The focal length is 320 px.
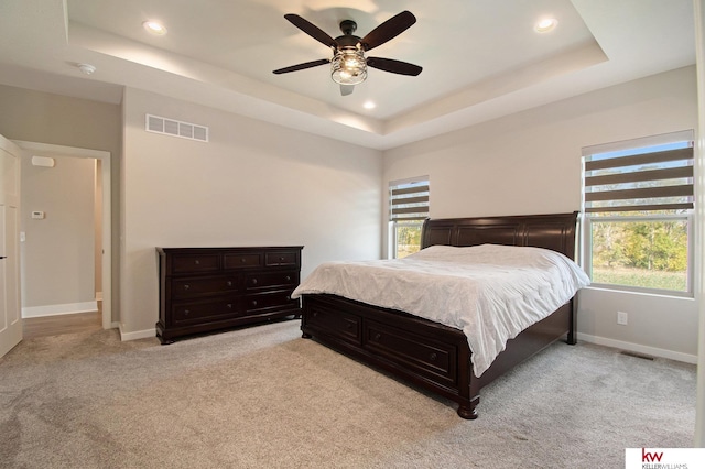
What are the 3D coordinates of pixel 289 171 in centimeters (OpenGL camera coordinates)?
(-95, 95, -475)

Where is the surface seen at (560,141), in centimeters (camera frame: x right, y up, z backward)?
(246, 110, -376)

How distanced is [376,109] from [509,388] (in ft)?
12.5

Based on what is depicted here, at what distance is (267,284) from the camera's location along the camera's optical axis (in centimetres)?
411

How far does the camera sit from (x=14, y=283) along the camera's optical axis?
3271 millimetres

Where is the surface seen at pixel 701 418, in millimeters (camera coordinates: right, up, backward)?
(906, -480, -826)

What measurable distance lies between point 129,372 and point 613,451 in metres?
3.41

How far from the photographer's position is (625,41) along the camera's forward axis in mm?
2625

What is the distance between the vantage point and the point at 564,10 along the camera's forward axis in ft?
8.39

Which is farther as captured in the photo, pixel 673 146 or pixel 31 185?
pixel 31 185

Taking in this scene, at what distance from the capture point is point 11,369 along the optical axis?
8.83ft

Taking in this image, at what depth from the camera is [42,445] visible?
175 centimetres

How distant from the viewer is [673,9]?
227 cm

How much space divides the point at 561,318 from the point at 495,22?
288 centimetres

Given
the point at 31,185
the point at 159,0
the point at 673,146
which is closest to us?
the point at 159,0

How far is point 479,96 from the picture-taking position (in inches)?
151

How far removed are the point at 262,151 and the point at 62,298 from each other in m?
3.74

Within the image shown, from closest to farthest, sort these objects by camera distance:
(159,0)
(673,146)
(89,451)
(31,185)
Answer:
1. (89,451)
2. (159,0)
3. (673,146)
4. (31,185)

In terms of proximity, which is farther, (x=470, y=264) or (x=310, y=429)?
(x=470, y=264)

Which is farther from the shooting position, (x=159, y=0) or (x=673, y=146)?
(x=673, y=146)

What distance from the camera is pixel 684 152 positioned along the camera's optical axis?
120 inches

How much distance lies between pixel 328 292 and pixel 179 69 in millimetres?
2723

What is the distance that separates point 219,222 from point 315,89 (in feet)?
6.86
